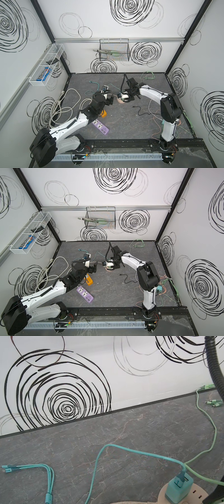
### Along the viewing direction, how far away is pixel column 56, row 471, in millimeters? Digits only.
396

### What is the depth value of pixel column 55, row 395, in millimeters? Digits only.
540

### Guess how far pixel column 131, row 398 is from the lens. I need it in millimeters. Digits only.
602

### How far does pixel column 50, row 429 sit from pixel column 179, row 490, in millimeters? Digits only.
409

### What's the distance to pixel column 50, row 429 from the camera position, in millimeters? Digits only.
521

### Depth of pixel column 145, row 384 from the viewer, in millimeters? Digits only.
587

